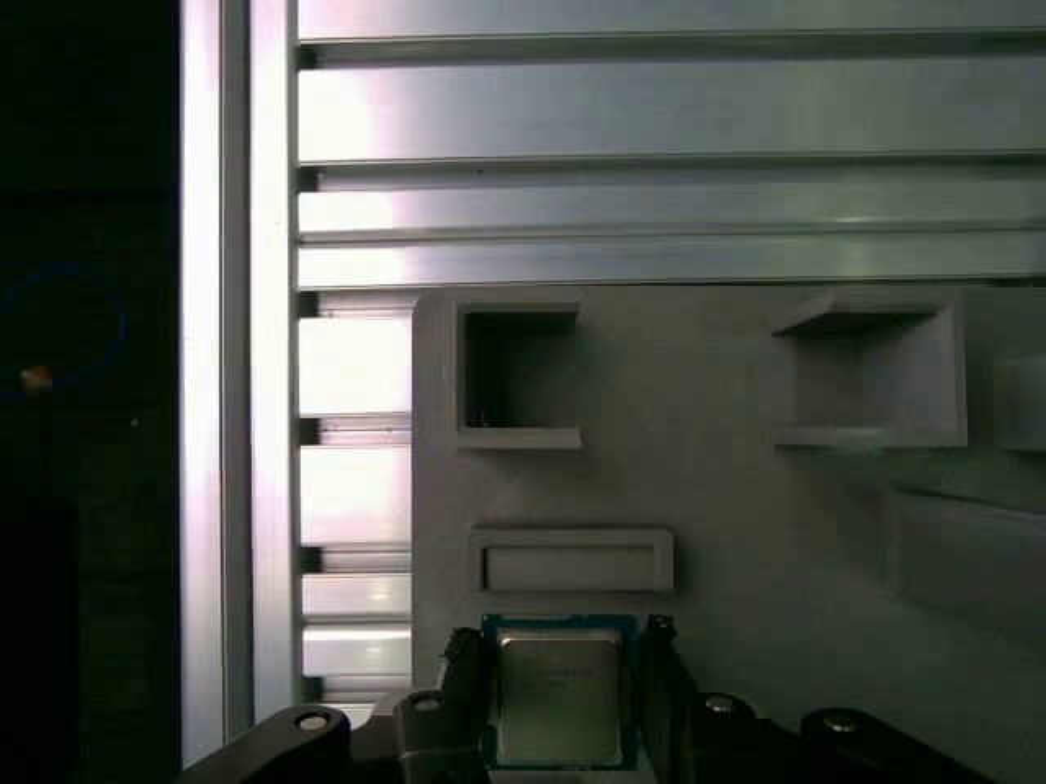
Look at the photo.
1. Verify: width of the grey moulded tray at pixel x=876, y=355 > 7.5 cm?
nope
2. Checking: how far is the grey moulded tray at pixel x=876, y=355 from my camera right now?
I'd estimate 182 mm.
